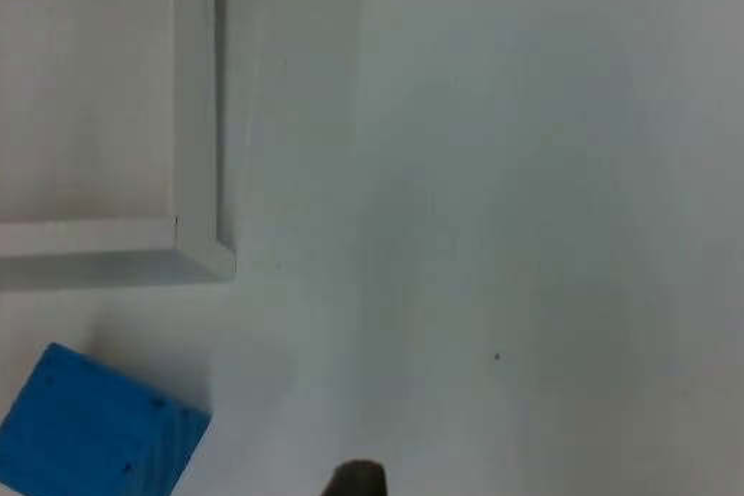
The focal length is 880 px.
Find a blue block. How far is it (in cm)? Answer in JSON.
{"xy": [91, 441], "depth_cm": 29.9}
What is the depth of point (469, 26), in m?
0.389
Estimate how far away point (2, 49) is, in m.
0.400
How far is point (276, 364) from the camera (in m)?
0.355
